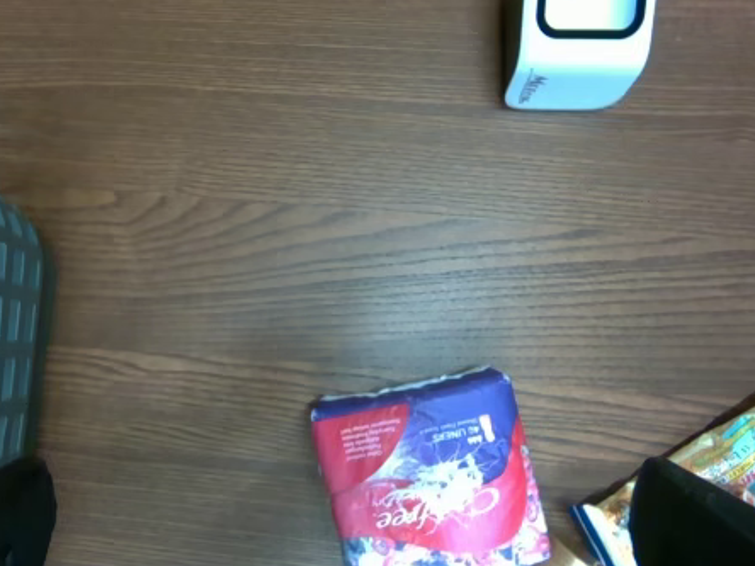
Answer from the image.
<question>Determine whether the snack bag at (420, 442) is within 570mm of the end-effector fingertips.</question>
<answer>yes</answer>
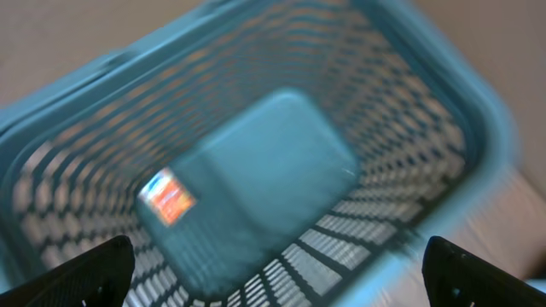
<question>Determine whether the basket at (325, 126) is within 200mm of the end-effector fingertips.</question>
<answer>no</answer>
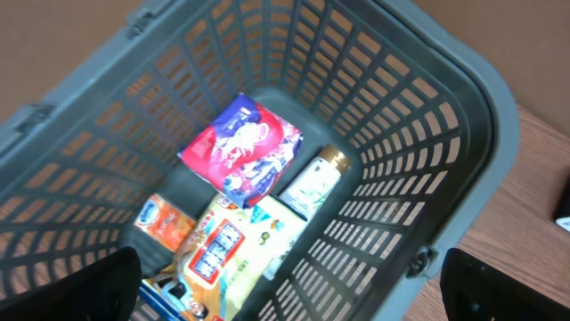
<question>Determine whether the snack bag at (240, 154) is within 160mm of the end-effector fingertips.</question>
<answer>no</answer>
